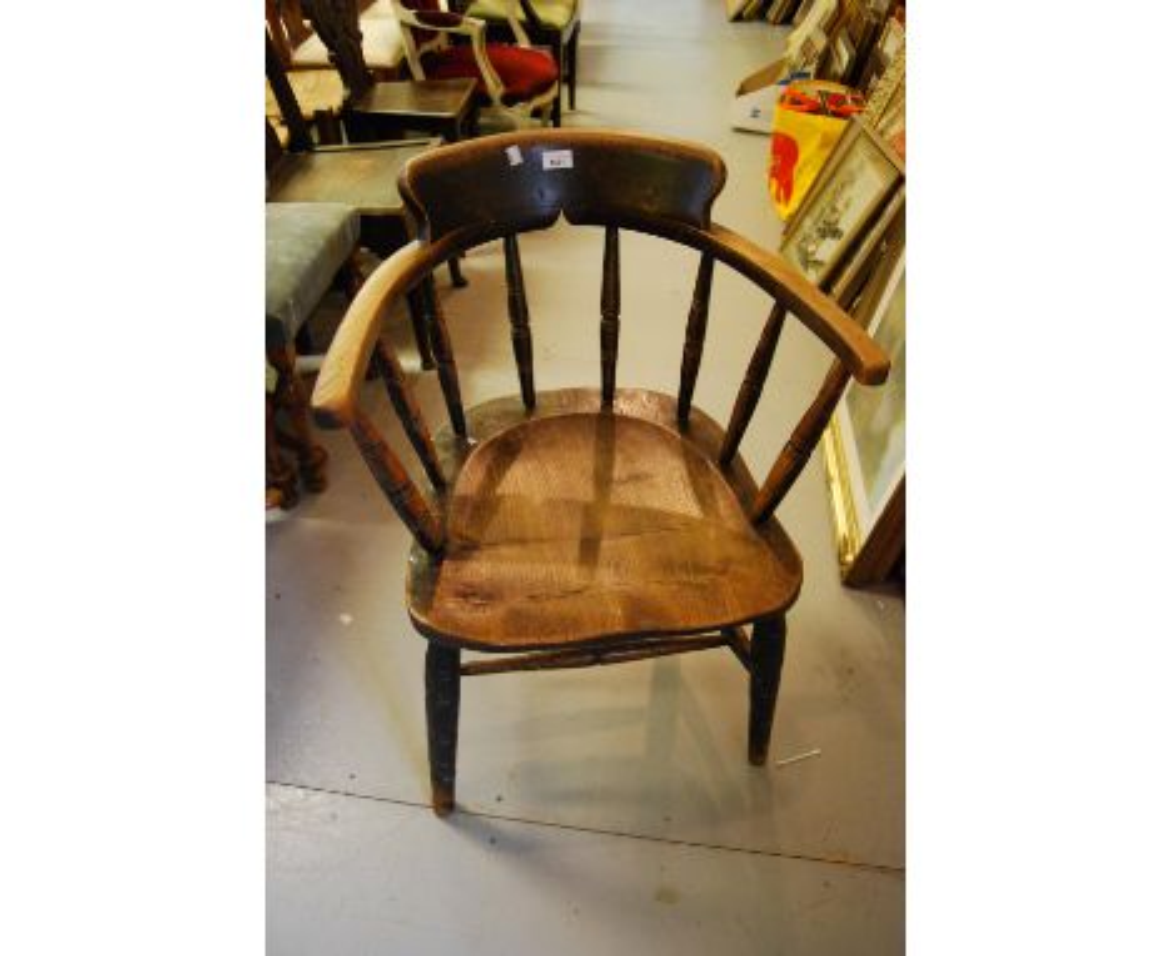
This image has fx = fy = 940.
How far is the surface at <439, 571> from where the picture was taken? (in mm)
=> 1038 mm.
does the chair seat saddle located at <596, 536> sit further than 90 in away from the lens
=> No.
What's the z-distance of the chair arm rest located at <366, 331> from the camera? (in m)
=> 0.925 m.
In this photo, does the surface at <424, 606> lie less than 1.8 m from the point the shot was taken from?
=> Yes.
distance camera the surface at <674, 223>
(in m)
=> 1.121 m.
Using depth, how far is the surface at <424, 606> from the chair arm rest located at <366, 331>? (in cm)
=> 29.4 cm.
